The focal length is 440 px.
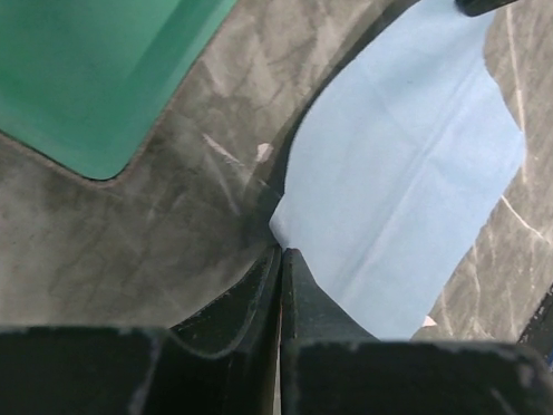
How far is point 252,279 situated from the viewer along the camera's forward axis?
11.2cm

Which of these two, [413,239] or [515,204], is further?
[515,204]

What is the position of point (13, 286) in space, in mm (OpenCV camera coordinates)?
(-72, 21, 122)

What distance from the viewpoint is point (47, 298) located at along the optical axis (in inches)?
5.04

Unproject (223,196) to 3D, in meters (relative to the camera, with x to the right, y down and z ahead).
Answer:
(-0.017, -0.004, 0.147)

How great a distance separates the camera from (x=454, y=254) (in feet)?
0.73

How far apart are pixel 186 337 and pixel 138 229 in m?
0.07

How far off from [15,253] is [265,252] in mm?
69

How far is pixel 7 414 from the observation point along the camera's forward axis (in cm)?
3.2

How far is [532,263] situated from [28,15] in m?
0.30

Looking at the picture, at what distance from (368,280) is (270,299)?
10.4 cm

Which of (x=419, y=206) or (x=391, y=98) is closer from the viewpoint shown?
(x=391, y=98)

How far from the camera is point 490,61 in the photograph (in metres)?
0.20

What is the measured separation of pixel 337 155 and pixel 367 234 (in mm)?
41

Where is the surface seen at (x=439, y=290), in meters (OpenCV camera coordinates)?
(0.086, 0.044, 0.225)

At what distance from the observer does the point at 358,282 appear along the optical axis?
0.19 meters

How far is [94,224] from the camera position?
12.9cm

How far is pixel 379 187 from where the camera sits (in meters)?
0.18

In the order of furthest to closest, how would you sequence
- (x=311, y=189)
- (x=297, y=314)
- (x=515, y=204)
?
1. (x=515, y=204)
2. (x=311, y=189)
3. (x=297, y=314)

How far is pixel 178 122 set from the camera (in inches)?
5.22

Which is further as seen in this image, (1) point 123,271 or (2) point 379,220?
(2) point 379,220

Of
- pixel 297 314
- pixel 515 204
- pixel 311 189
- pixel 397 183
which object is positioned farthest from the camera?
pixel 515 204

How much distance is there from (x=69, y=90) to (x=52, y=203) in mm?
31
